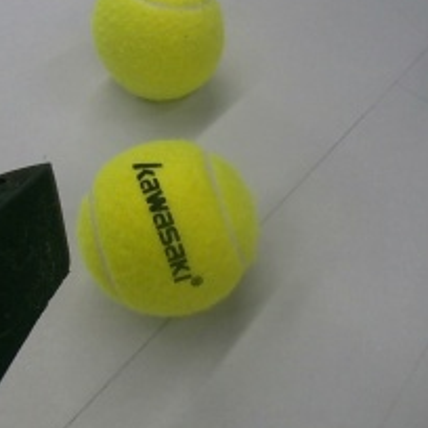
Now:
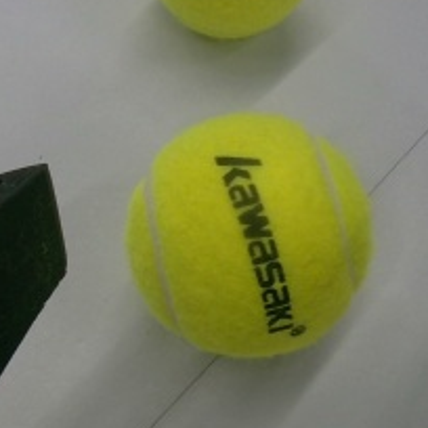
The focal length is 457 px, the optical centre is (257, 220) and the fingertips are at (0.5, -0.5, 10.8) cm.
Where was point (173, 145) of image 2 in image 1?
[107, 163]
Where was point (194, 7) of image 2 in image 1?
[133, 77]
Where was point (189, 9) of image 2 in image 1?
[131, 79]
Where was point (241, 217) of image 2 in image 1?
[147, 199]
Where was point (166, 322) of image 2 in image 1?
[106, 286]
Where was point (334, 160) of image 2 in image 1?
[219, 166]
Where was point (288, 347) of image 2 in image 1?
[198, 302]
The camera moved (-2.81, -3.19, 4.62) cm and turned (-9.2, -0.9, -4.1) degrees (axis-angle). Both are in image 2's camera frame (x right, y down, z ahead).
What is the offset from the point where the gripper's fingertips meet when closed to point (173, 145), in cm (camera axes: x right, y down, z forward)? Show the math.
Match in image 1: (107, 163)
Lens distortion: small
With the camera's turn undone = (107, 163) rotated by (9.2, 0.9, 4.1) degrees = (117, 76)
Disparity in y = 76 - 145 = -69 px
Pixels from centre = 76 - 220 = -144 px
Depth = (focal length * move down - pixels from centre * move ahead) / disparity = (457 * (-3.19) - (-144) * 4.62) / (-69) = (-1457.83 - (-665.28)) / (-69) = -792.55 / (-69) = 11.5 cm
Right of the camera = (x - centre x) * depth / focal length = (173 - 257) * 11.5 / 457 = -2.1 cm
Down from the camera = (y - centre y) * depth / focal length = (145 - 220) * 11.5 / 457 = -1.9 cm
Offset = (right, down, depth) - fingertips = (-2.1, -1.9, 11.5) - (0.5, -0.5, 10.8) = (-2.6, -1.4, 0.7) cm
Is that point where the fingertips would close? maybe
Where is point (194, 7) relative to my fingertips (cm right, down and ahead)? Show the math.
Match in image 1: (133, 77)
Lens distortion: small
With the camera's turn undone = (133, 77) rotated by (9.2, 0.9, 4.1) degrees = (146, -17)
Disparity in x = 146 - 194 = -48 px
Pixels from centre = 146 - 257 = -111 px
Depth = (focal length * move right - pixels from centre * move ahead) / disparity = (457 * (-2.81) - (-111) * 4.62) / (-48) = (-1284.17 - (-512.82)) / (-48) = -771.35 / (-48) = 16.1 cm
Right of the camera = (x - centre x) * depth / focal length = (194 - 257) * 16.1 / 457 = -2.2 cm
Down from the camera = (y - centre y) * depth / focal length = (7 - 220) * 16.1 / 457 = -7.5 cm
Offset = (right, down, depth) - fingertips = (-2.2, -7.5, 16.1) - (0.5, -0.5, 10.8) = (-2.7, -7.0, 5.3) cm
Is that point where the fingertips would close? no
